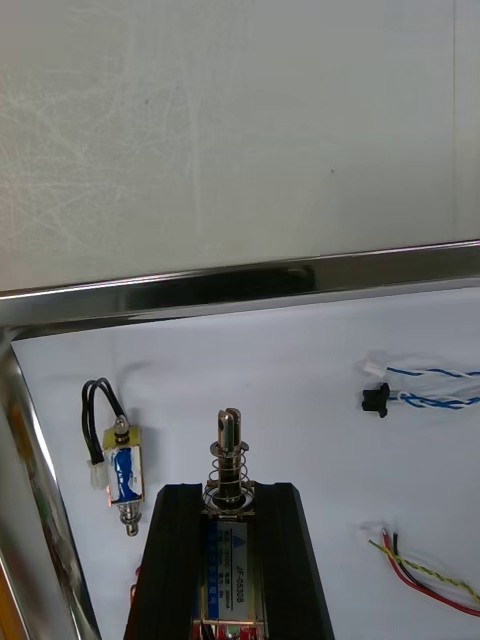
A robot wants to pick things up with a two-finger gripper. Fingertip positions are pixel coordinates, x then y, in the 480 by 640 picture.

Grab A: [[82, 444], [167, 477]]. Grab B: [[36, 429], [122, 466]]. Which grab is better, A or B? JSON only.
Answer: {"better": "A", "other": "finger_hits_object"}

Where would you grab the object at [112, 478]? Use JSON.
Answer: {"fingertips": [[89, 478], [174, 470]]}

